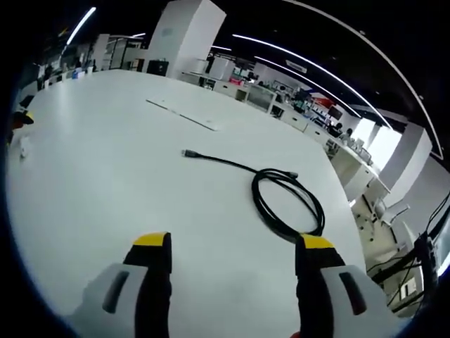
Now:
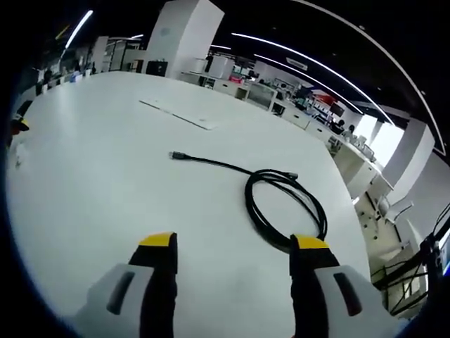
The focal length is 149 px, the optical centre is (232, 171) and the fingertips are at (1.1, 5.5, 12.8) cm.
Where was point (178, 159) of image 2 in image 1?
[189, 157]
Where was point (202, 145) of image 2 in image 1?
[210, 145]
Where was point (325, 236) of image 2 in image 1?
[322, 230]
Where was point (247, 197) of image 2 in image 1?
[255, 194]
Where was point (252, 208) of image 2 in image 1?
[261, 204]
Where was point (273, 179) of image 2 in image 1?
[276, 177]
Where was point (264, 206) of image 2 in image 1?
[271, 203]
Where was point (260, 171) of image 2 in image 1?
[264, 170]
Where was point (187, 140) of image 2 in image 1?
[194, 140]
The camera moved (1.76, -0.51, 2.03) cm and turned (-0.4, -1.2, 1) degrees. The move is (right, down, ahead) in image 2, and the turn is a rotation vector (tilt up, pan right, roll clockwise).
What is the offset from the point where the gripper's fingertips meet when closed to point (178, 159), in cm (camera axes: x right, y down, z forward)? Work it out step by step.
In image 1: (189, 157)
Lens distortion: too large to triangulate
Depth by eye ≈ 23.0 cm
Right of the camera ≈ -8.9 cm
Down from the camera ≈ -1.9 cm
From the fingertips = (right, down, depth) - fingertips = (-8.9, -1.9, 23.0) - (1.1, 5.5, 12.8) = (-10.0, -7.4, 10.2) cm
Would closing now pinch that exact spot? no
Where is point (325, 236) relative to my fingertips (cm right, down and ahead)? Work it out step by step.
In image 1: (322, 230)
Lens distortion: too large to triangulate
Depth by eye ≈ 18.1 cm
Right of the camera ≈ 14.3 cm
Down from the camera ≈ 10.2 cm
From the fingertips = (right, down, depth) - fingertips = (14.3, 10.2, 18.1) - (1.1, 5.5, 12.8) = (13.2, 4.7, 5.3) cm
Would closing now pinch that exact spot? no
